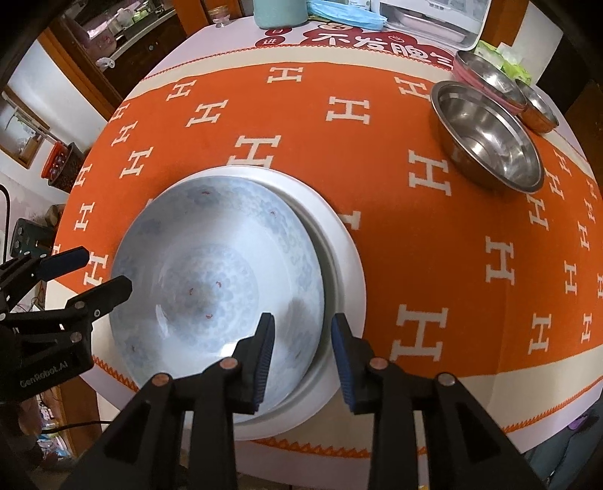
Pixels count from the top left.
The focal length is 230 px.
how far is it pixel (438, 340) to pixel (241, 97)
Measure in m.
Somewhere around 0.34 metres.

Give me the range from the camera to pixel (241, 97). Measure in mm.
Roughly 232 millimetres from the viewpoint.

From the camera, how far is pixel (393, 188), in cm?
Depth: 19 centimetres.

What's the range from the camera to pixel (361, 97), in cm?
Looks like 22 centimetres.

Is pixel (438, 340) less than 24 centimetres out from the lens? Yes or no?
yes

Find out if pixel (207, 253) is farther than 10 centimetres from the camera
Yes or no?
yes

